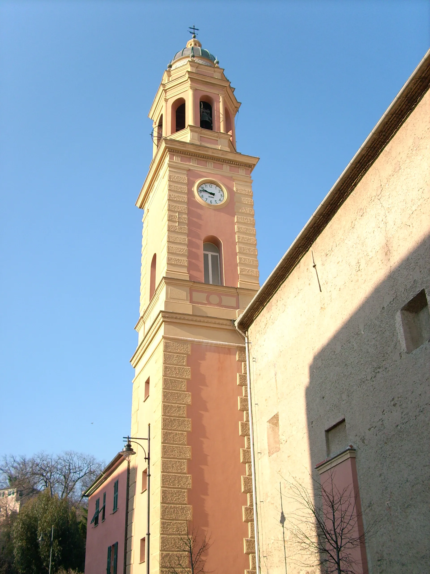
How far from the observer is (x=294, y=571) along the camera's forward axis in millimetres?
13109

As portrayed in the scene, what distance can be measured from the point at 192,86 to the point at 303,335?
13466mm

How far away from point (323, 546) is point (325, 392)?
2.94 m

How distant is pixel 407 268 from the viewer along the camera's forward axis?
34.1 feet

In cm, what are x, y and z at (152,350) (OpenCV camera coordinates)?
(-190, 194, 1877)

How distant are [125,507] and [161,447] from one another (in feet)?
13.6

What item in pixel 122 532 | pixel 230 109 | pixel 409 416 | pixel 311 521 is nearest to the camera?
pixel 409 416

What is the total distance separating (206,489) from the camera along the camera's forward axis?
15953mm

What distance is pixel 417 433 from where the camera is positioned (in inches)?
374

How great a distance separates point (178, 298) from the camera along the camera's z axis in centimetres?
1858

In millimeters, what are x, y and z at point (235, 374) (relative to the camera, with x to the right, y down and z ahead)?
(593, 2544, 17953)

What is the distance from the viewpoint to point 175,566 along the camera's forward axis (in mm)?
14711

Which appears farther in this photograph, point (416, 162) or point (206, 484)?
point (206, 484)

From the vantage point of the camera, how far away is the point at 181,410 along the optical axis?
16.8 metres

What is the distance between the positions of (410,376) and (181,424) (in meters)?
8.11

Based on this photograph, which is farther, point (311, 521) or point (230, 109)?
point (230, 109)

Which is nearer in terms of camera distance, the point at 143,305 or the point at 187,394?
the point at 187,394

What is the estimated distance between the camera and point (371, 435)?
10.7 m

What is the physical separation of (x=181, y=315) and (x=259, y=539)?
6.47 meters

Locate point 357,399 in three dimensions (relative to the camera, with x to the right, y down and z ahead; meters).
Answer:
(2.63, 2.07, 11.34)

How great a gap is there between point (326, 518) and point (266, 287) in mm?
6450

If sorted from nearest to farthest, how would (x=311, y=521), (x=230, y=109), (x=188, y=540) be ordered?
(x=311, y=521) < (x=188, y=540) < (x=230, y=109)

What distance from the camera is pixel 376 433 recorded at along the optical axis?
10.6m
